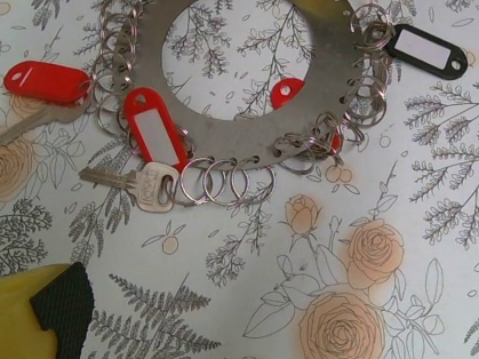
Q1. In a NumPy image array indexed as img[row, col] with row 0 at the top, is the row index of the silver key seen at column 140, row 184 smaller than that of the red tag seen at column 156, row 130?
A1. no

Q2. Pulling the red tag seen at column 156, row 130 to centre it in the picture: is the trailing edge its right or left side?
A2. left

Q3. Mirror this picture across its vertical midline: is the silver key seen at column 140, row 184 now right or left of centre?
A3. right

